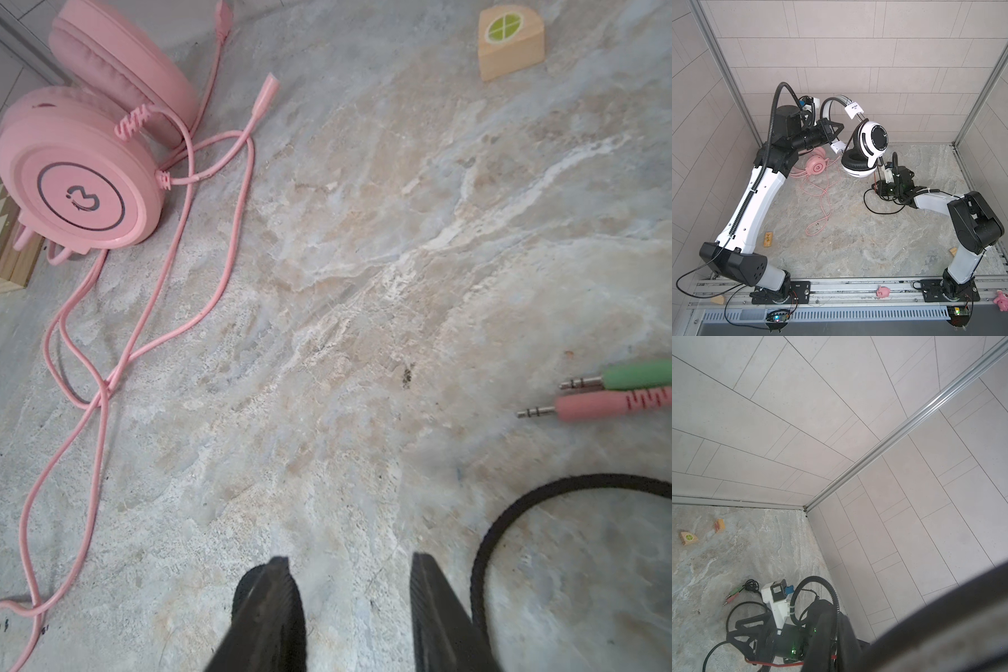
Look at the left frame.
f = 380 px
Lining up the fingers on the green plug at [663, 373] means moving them 4.2 in right and 1.1 in up.
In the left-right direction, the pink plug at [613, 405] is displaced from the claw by 3.7 in right.
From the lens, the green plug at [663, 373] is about 5.0 in away.
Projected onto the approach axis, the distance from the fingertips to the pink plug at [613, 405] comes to 1.9 in.
